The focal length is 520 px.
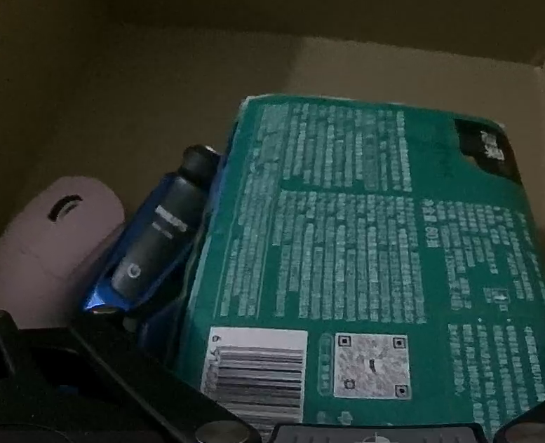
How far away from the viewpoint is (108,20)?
0.328 m

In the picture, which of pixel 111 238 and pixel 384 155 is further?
pixel 111 238

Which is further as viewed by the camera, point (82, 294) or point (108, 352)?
point (82, 294)

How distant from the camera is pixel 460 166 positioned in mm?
132

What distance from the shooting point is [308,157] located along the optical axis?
13.4 cm

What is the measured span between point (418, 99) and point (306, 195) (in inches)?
6.66

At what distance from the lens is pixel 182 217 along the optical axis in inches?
8.37

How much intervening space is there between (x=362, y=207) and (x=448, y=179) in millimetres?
25

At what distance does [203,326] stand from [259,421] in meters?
0.023

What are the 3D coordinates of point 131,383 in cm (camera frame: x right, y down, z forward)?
(-2.1, 2.4, 7.4)

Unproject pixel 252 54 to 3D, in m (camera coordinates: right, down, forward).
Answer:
(-0.014, -0.098, 0.301)

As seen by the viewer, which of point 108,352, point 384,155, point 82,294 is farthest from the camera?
point 82,294

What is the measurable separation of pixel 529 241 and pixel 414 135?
1.72 inches

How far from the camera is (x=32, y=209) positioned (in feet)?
0.803

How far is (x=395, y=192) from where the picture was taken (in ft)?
0.413

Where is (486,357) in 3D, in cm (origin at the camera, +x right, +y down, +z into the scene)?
(4.1, 2.8, 9.7)

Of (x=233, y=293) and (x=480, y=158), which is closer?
(x=233, y=293)

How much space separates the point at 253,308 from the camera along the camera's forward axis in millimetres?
107

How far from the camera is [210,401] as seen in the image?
0.070 m

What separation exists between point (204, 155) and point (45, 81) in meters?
0.141

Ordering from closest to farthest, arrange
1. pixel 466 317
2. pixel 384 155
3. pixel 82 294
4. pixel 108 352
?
pixel 108 352
pixel 466 317
pixel 384 155
pixel 82 294

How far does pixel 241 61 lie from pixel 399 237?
8.36 inches

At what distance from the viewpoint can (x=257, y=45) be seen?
11.96 inches
